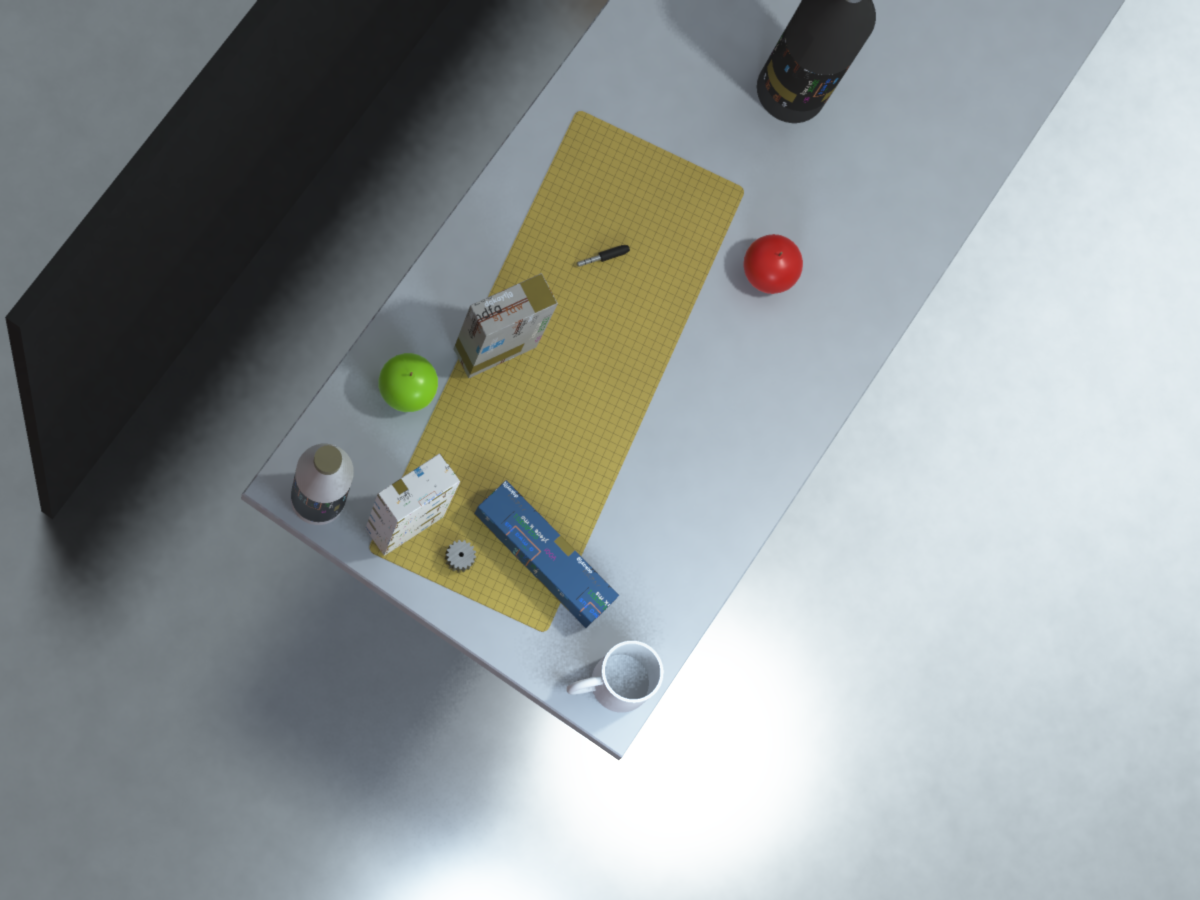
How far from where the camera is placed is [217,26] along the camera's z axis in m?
4.038

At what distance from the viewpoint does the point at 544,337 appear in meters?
3.095

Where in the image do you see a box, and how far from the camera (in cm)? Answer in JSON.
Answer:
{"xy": [546, 554], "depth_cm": 299.0}

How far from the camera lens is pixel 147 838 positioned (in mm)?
3721

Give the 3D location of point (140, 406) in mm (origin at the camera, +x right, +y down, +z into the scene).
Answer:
(-677, -64, 3873)

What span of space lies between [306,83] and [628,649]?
0.971 meters

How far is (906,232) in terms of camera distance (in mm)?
3204

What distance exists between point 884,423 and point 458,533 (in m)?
1.205

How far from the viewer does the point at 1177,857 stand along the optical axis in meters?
3.960

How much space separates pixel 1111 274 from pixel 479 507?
156.0 centimetres

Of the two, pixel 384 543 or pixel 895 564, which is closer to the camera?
pixel 384 543

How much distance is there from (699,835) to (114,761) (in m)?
0.852

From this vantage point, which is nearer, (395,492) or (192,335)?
(395,492)

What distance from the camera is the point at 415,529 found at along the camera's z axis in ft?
9.736

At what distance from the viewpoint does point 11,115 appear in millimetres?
3950

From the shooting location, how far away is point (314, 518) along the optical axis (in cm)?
296.5

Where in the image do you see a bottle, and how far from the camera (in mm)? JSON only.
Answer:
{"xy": [321, 484], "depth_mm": 2854}

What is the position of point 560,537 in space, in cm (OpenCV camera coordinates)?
(-4.5, 10.0, 299.7)

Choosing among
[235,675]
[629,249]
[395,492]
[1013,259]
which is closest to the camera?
[395,492]
